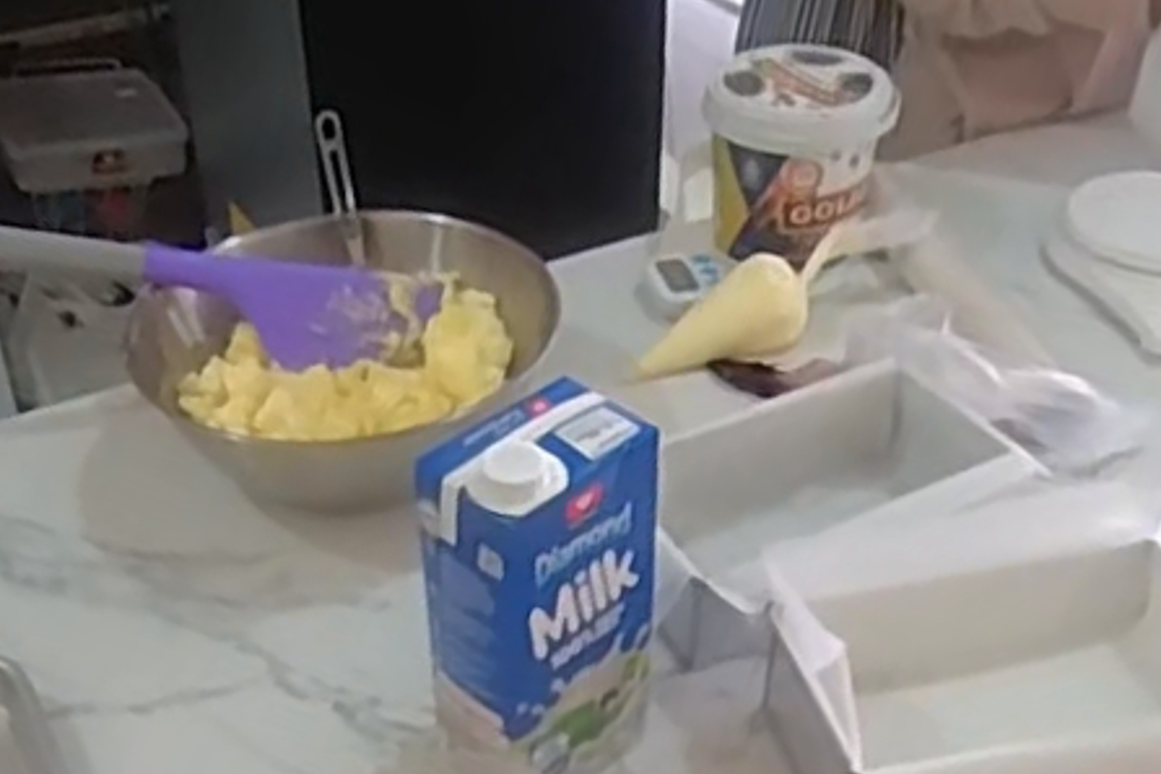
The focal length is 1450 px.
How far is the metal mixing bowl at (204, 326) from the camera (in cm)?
94.0
